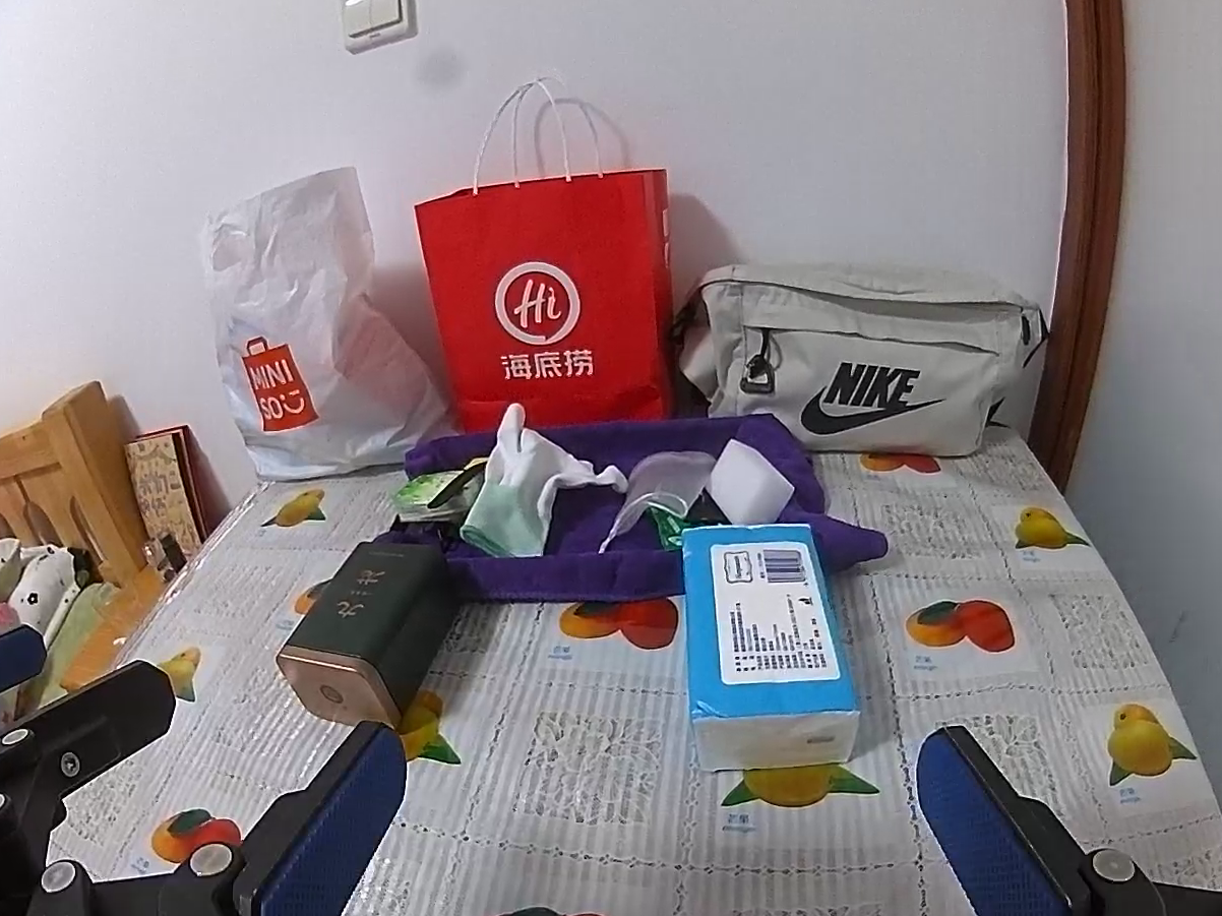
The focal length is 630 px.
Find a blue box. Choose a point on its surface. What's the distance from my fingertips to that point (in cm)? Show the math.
Where the fingertips would meet: at (669, 723), depth ~ 12.9 cm
Blue box: at (771, 678), depth ~ 32.2 cm
Forward = object depth - fingertip depth = 32.2 - 12.9 = 19.3 cm
Right of the fingertips ~ 5.5 cm
Down from the fingertips ~ 3.0 cm
Distance = sqrt(forward**2 + right**2 + down**2) = sqrt(19.3**2 + 5.5**2 + 3.0**2) = 20.3 cm
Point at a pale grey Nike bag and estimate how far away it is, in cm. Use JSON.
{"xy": [861, 357], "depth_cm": 55.5}
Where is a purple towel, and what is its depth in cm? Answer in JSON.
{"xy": [573, 568], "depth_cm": 44.2}
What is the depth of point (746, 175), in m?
0.585
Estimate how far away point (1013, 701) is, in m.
0.356
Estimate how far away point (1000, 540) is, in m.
0.491
